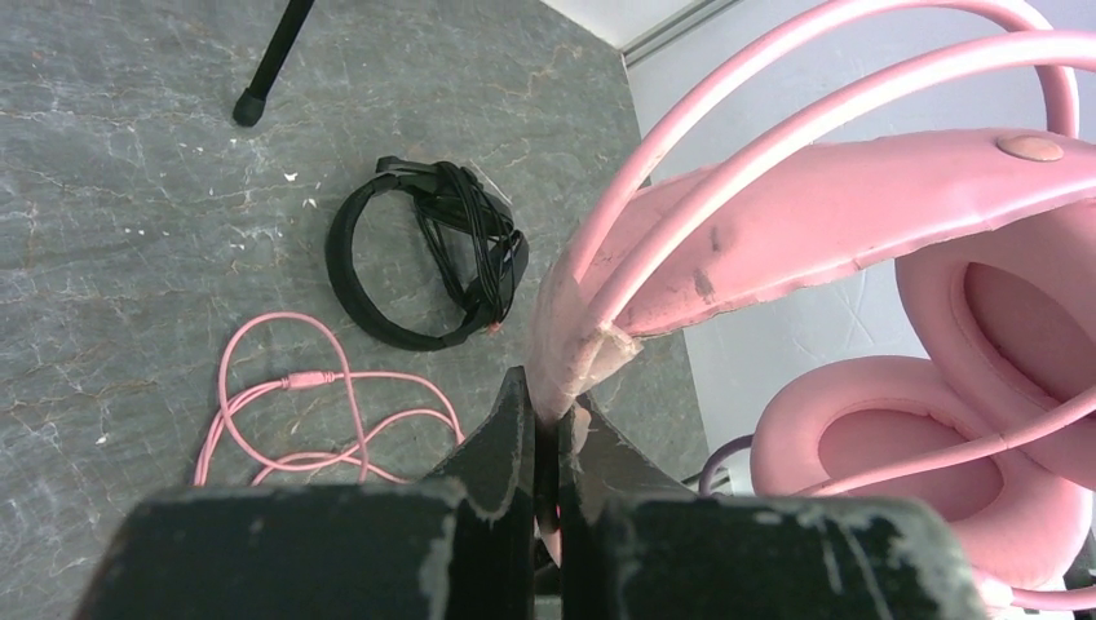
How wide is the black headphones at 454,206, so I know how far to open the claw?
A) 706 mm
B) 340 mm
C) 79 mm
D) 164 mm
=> D
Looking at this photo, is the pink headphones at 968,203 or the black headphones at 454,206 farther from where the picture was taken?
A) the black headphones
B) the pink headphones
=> A
